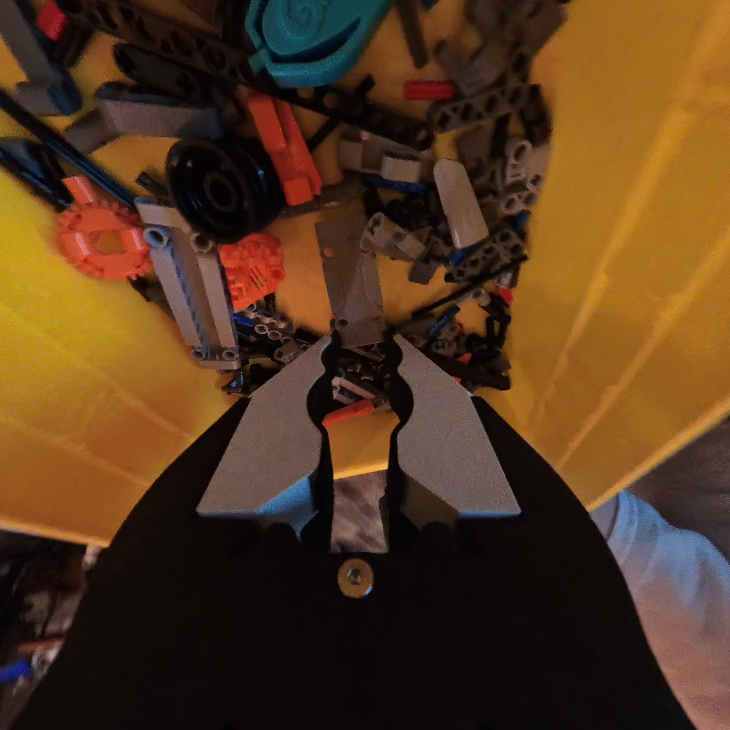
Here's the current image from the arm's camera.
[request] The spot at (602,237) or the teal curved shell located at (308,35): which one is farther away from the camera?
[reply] The spot at (602,237).
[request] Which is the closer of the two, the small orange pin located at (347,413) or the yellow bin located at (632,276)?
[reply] The yellow bin.
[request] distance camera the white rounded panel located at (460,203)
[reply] 12.5 cm.
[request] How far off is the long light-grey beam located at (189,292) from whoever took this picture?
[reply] 14.0 cm.
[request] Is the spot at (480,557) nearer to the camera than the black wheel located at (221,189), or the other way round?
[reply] The spot at (480,557).
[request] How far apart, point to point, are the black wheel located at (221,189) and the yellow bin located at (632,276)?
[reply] 14.0 cm.
